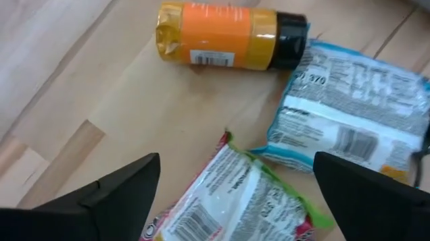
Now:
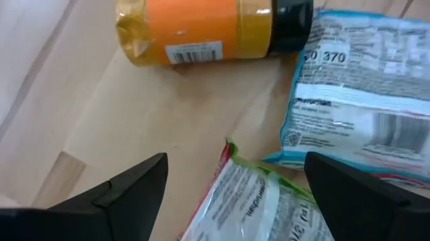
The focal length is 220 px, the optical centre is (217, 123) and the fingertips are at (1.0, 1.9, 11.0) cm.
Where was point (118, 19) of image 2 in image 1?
[158, 23]
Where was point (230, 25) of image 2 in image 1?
[243, 43]
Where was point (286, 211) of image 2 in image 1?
[262, 190]
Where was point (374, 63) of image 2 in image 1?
[346, 89]
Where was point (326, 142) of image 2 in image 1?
[301, 143]
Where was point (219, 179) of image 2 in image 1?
[215, 158]
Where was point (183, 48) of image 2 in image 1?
[204, 53]
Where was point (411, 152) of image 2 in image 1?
[361, 159]
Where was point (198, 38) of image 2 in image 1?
[217, 48]
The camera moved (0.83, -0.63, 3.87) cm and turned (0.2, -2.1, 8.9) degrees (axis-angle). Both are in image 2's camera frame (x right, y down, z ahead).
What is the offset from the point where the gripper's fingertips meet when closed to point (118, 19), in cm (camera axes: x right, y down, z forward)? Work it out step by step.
In image 1: (158, 23)
Lens distortion: small
Corrected for the turn = (158, 23) rotated by (-0.2, 2.1, -8.9) degrees = (152, 35)
Shift in x = 152 − 118 = 34 px
Pixels from centre = 152 − 217 = -65 px
Depth = (focal length × move right − pixels from centre × move ahead) / shift = (220 × 0.83 − (-65) × 3.87) / 34 = (182.6 − (-251.55)) / 34 = 434.15 / 34 = 12.8 cm
Right of the camera = (x − centre x) × depth / focal length = (118 − 217) × 12.8 / 220 = -5.8 cm
Down from the camera = (y − centre y) × depth / focal length = (19 − 123) × 12.8 / 220 = -6.1 cm
Offset = (right, down, depth) − fingertips = (-5.8, -6.1, 12.8) − (1.0, 1.9, 11.0) = (-6.8, -8.0, 1.8) cm
If I closed now, would that point be between the fingertips? no
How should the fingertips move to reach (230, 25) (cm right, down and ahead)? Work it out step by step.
In image 1: (243, 43)
Lens distortion: small
Corrected for the turn = (243, 43) rotated by (-0.2, 2.1, -8.9) degrees = (238, 40)
Shift in y = 40 − 25 = 15 px
Pixels from centre = 40 − 123 = -83 px
Depth = (focal length × move down − pixels from centre × move ahead) / shift = (220 × (-0.63) − (-83) × 3.87) / 15 = (-138.6 − (-321.21)) / 15 = 182.61 / 15 = 12.2 cm
Right of the camera = (x − centre x) × depth / focal length = (230 − 217) × 12.2 / 220 = 0.7 cm
Down from the camera = (y − centre y) × depth / focal length = (25 − 123) × 12.2 / 220 = -5.4 cm
Offset = (right, down, depth) − fingertips = (0.7, -5.4, 12.2) − (1.0, 1.9, 11.0) = (-0.3, -7.3, 1.2) cm
If I closed now, would that point be between the fingertips? no
